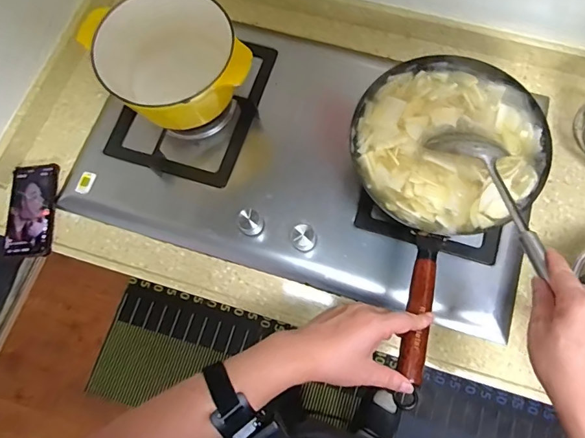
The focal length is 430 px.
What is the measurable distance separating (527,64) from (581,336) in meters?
0.603

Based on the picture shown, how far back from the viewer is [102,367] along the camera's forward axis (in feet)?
4.883

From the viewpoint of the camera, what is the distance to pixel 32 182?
77.6 cm

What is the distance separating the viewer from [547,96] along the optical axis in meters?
0.759

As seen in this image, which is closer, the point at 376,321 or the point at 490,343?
the point at 376,321

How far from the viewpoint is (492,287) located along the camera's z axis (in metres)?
0.672

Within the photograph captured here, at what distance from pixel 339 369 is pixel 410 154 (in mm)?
326

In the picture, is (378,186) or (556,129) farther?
(556,129)

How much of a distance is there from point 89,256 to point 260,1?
0.543 m

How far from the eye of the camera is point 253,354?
0.440 meters

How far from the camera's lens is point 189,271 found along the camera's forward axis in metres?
0.724

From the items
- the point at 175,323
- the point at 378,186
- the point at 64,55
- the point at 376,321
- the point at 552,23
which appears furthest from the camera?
the point at 175,323

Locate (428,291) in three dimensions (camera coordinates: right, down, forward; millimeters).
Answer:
(168, 89, 526)

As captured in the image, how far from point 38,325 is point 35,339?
0.162 ft

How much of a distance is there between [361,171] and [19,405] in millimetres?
1439

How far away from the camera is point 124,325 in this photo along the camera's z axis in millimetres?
1527

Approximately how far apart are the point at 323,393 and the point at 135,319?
2.239ft

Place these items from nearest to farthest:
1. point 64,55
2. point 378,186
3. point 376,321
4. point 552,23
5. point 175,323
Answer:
point 376,321 → point 378,186 → point 552,23 → point 64,55 → point 175,323

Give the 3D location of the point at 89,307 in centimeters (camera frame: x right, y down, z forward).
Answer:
(-68.8, 30.2, 154.0)

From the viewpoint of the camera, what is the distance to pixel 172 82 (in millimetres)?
725

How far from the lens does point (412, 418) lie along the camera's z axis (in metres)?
1.358

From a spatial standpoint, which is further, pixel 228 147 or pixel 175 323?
pixel 175 323

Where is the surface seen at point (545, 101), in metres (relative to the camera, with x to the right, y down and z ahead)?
(0.463, -0.216, 0.756)
